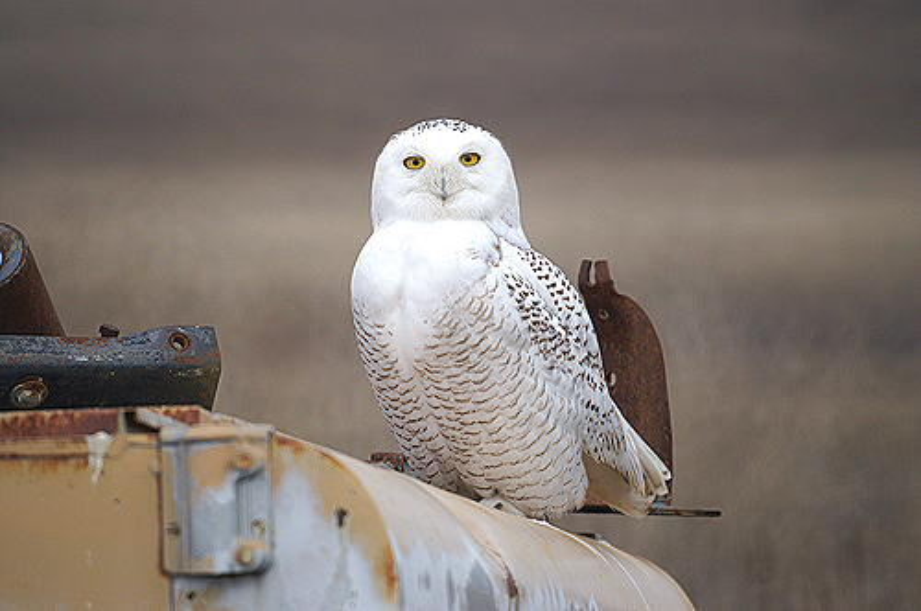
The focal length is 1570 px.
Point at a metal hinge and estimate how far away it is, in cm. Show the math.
Pixel: (216, 499)
Edges: (216, 424), (216, 575)
Size in the image = 575 - 424 = 151 px
Physical size ≈ 18.0 cm
Depth = focal length · physical size / size in the image = 1570 · 18.0 / 151 = 187.2 cm
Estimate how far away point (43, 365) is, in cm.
228.6
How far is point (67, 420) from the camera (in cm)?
193.2
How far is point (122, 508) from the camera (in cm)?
187.7
